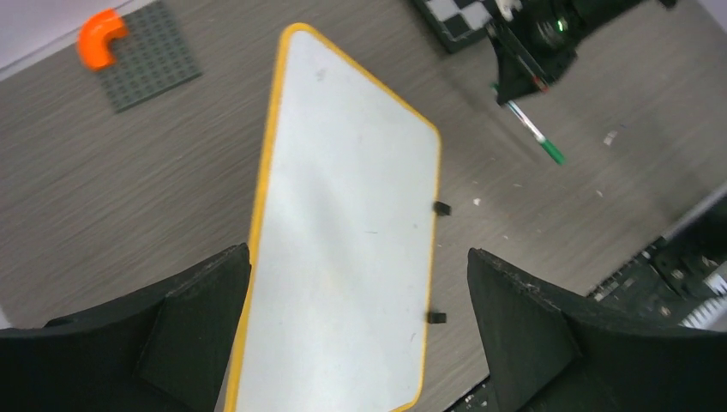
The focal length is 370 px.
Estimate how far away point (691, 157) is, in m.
0.56
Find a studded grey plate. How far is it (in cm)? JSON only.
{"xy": [155, 64], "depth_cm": 51.5}
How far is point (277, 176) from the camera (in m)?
0.28
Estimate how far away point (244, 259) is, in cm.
14.3
